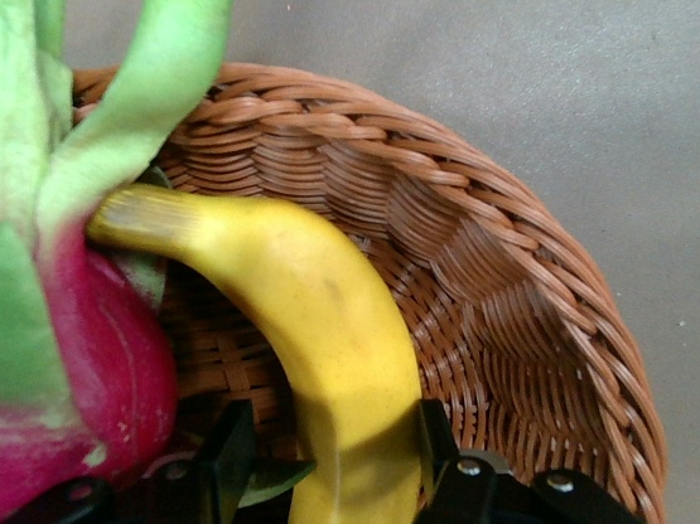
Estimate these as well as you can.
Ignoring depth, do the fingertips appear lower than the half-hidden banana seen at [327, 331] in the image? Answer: Yes.
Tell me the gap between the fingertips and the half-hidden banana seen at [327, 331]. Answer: 2in away.
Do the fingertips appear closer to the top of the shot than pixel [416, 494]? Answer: Yes.
